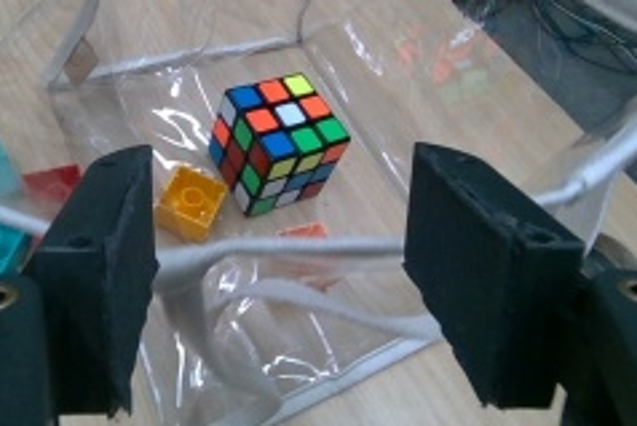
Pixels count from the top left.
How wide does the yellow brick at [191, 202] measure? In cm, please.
I'd put it at 3.5 centimeters.
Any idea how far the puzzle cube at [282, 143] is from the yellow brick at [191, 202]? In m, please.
Roughly 0.063 meters in a straight line.
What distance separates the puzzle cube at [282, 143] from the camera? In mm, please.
Roughly 318 millimeters.
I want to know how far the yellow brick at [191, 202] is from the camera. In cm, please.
Around 33.5 centimeters.
